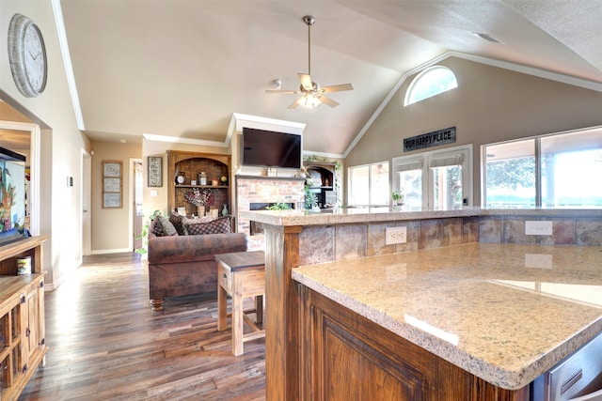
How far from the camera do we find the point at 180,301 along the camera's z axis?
3.09 metres

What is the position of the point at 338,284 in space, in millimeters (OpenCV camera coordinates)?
(107, 241, 792)

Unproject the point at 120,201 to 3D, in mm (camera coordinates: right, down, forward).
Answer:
(-3896, 20, 5945)

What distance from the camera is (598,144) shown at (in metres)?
3.31

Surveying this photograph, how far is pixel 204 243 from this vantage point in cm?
289

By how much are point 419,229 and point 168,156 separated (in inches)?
206

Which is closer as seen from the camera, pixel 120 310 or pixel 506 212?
pixel 506 212

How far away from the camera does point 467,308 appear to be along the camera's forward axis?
604mm

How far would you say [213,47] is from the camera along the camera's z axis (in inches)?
159

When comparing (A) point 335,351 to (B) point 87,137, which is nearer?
(A) point 335,351

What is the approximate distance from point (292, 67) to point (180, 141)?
8.86 feet

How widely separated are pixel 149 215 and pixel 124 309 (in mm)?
2720

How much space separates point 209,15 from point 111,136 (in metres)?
3.21

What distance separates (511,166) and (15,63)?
19.5 ft

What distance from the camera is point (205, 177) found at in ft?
18.6

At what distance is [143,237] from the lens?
203 inches

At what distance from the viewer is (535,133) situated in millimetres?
3771

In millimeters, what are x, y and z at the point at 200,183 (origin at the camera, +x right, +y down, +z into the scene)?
(-2054, -347, 5637)

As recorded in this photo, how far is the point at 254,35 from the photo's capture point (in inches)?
156

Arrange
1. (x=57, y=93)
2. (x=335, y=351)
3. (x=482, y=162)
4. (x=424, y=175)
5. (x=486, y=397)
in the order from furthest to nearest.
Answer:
(x=424, y=175) → (x=482, y=162) → (x=57, y=93) → (x=335, y=351) → (x=486, y=397)

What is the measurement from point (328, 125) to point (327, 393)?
5.81 meters

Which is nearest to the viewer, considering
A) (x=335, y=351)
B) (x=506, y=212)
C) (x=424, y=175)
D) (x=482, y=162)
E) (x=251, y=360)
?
(x=335, y=351)

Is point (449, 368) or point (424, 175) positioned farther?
point (424, 175)
